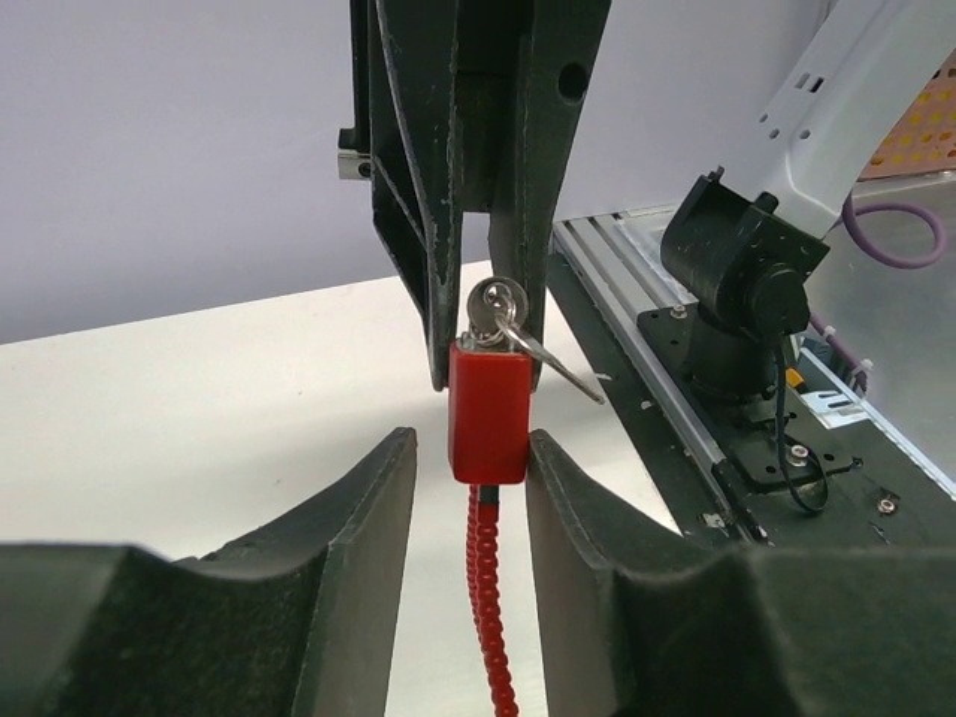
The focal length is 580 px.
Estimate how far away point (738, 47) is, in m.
0.599
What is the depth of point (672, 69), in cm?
60.1
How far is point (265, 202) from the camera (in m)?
0.606
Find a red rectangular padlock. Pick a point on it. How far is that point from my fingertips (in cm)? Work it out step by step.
Where the fingertips would meet: pixel (466, 439), depth: about 14.9 cm
Red rectangular padlock: pixel (489, 381), depth: about 13.0 cm
Forward = object depth - fingertip depth = 13.0 - 14.9 = -1.9 cm
Right of the fingertips: about 0.6 cm
Down from the fingertips: about -1.5 cm
Straight-line distance = sqrt(forward^2 + right^2 + down^2) = sqrt((-1.9)^2 + 0.6^2 + (-1.5)^2) = 2.5 cm
